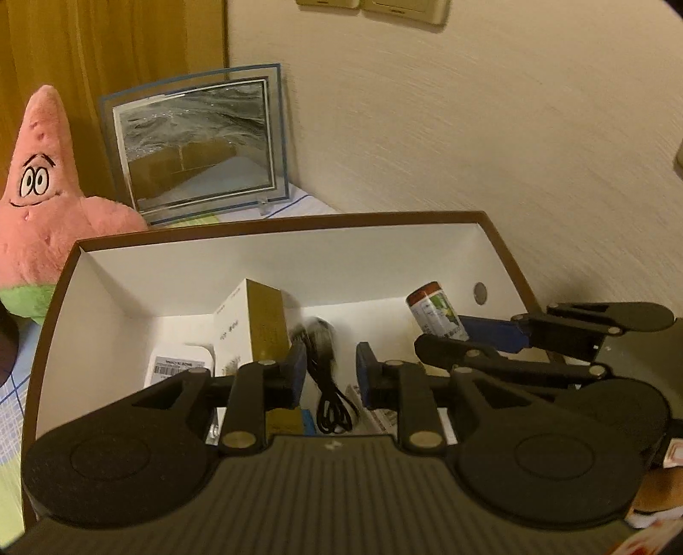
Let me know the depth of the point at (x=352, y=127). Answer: Roughly 32.3 cm.
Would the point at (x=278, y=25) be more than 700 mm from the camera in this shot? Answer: No.
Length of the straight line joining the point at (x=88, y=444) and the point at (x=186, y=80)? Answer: It comes to 36.7 cm.
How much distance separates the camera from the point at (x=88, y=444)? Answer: It's 4.6 cm away.
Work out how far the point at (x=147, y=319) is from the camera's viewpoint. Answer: Roughly 28.2 cm.
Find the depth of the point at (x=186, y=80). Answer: Maybe 28.6 cm.
